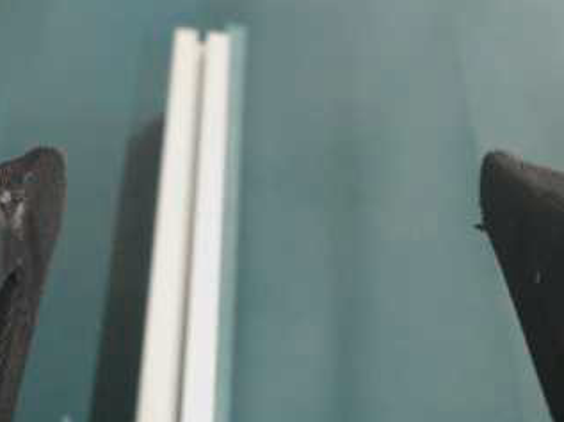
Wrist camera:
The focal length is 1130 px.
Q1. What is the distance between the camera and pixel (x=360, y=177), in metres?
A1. 0.655 metres

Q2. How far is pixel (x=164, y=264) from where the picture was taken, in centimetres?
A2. 57.3 centimetres

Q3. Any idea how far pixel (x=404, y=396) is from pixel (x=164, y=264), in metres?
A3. 0.135 metres

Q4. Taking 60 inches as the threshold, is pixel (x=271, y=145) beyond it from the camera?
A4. no

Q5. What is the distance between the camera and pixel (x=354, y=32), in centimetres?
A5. 74.7 centimetres

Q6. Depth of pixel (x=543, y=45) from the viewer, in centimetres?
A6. 77.4 centimetres

